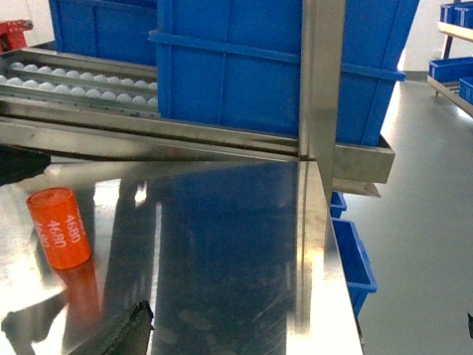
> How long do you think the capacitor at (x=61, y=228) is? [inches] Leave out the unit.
3.7
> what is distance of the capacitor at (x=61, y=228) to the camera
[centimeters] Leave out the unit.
42.8
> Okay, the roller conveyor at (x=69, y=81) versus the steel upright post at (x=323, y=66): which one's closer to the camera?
steel upright post
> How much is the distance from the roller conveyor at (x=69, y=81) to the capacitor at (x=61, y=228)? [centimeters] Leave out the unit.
77.0
